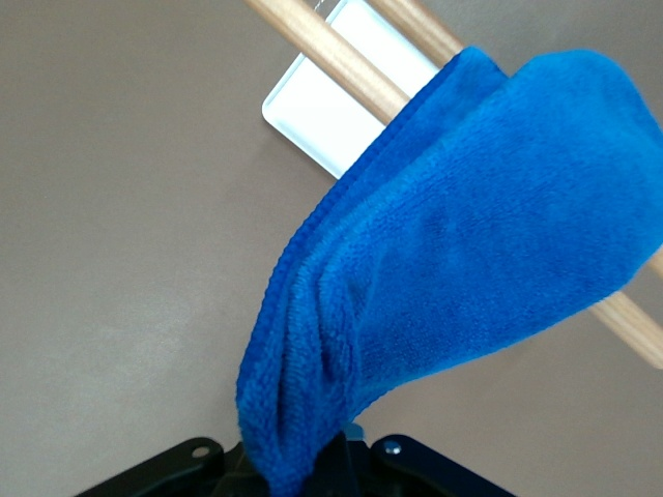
Of the towel at 456,259 and the surface at 93,27, the camera is closer to the towel at 456,259.
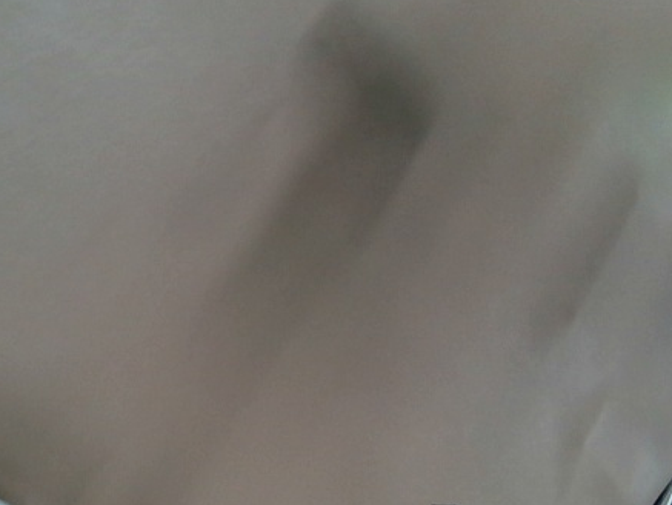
Of the surface at 60,60 and the surface at 268,88, the camera is closer to the surface at 60,60.
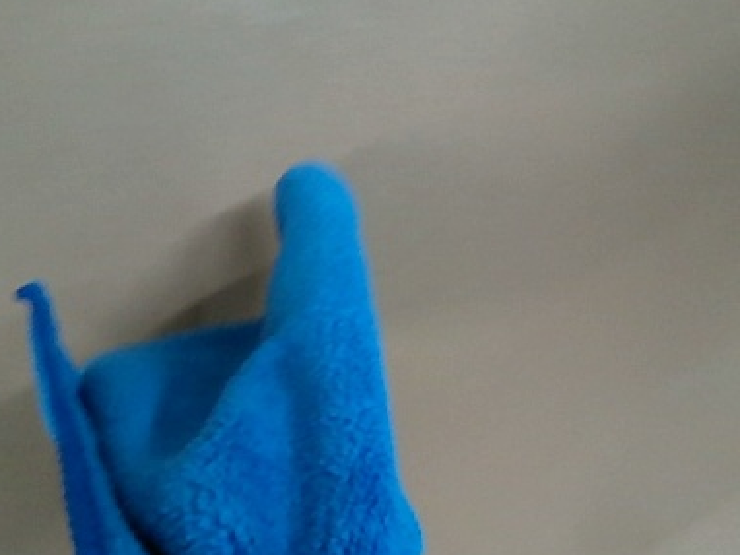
Of the towel at 241,532 and the surface at 496,220, the camera is closer to the towel at 241,532.
